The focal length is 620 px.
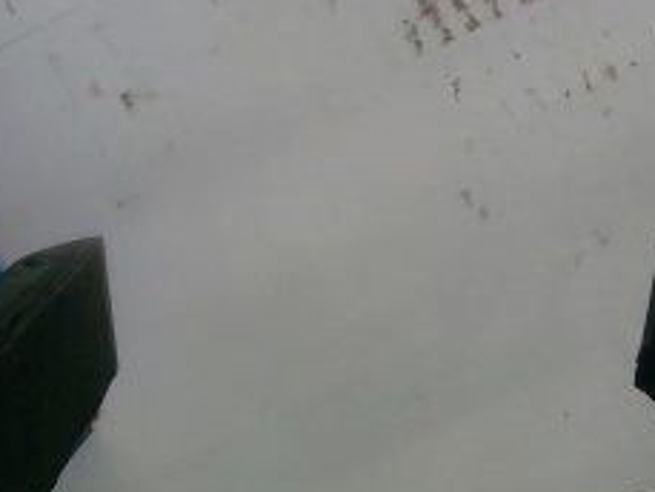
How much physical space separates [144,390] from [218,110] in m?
0.126

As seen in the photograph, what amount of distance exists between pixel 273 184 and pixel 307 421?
0.106 m

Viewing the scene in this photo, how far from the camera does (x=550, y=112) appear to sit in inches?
10.03

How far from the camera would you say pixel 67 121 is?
248 mm

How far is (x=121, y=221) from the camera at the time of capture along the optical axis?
25.7 centimetres

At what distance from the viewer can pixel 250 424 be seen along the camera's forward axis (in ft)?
0.907

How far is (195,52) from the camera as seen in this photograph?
0.245 meters

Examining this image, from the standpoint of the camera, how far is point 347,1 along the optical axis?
243mm

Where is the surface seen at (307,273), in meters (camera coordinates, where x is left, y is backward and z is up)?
(0.009, -0.264, -0.011)

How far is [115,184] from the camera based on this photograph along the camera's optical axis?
0.254 meters

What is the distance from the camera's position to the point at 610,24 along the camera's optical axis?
24.9 centimetres

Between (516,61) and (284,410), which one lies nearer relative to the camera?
(516,61)

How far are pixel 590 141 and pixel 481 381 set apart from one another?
112 millimetres

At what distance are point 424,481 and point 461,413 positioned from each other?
3.6 centimetres

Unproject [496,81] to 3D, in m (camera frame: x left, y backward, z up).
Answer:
(-0.068, -0.251, 0.067)

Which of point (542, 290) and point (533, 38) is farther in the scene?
point (542, 290)

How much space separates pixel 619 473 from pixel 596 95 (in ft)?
0.556

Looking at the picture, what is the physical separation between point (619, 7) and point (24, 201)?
0.255m

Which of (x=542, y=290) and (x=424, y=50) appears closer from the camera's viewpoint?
(x=424, y=50)

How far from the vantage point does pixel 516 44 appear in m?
0.249

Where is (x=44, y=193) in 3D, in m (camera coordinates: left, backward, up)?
(0.118, -0.254, 0.022)
